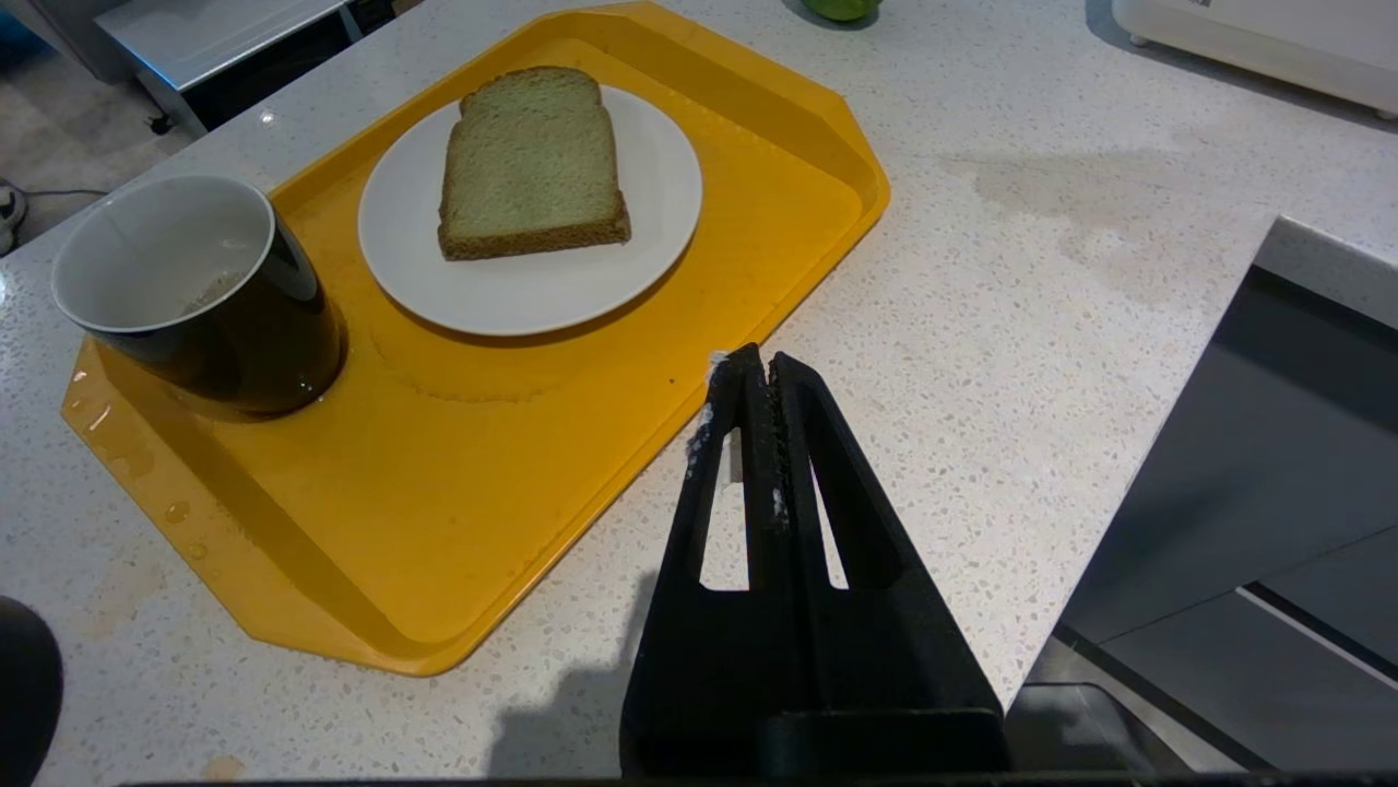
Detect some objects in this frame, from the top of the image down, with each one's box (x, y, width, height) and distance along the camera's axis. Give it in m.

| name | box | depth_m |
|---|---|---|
| yellow tray | [62, 3, 827, 671] | 0.345 |
| bread slice | [438, 67, 192, 193] | 0.423 |
| white plate | [358, 85, 344, 251] | 0.440 |
| black mug | [52, 175, 291, 239] | 0.349 |
| black object | [55, 178, 289, 236] | 0.329 |
| black object | [1059, 221, 339, 550] | 0.726 |

